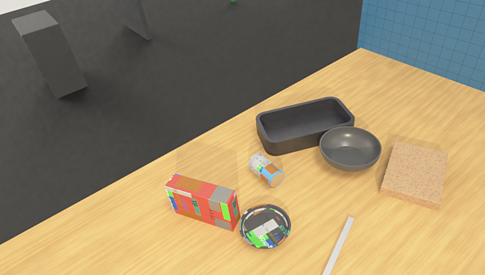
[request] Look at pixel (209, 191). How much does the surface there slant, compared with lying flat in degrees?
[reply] About 0 deg
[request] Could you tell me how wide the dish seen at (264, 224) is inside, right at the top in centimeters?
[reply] About 7.3 centimeters
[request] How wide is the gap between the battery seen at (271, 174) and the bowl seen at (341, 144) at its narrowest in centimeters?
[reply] About 7.5 centimeters
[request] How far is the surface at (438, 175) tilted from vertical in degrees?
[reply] About 90 deg
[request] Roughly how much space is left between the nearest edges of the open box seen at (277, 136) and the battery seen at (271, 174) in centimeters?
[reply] About 2.4 centimeters
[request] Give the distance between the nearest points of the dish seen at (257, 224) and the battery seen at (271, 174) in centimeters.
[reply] About 3.7 centimeters
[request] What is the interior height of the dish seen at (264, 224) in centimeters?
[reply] About 1.0 centimeters
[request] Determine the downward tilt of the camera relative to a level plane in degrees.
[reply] About 41 deg
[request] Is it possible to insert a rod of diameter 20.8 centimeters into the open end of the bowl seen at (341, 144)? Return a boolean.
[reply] False
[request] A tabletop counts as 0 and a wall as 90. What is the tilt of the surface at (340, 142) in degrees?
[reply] About 37 deg
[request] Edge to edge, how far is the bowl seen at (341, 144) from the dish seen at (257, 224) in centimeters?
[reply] About 11.8 centimeters
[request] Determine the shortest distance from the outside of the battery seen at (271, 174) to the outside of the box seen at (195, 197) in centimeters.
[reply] About 7.0 centimeters
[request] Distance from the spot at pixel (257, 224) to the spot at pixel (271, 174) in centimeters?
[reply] About 8.7 centimeters
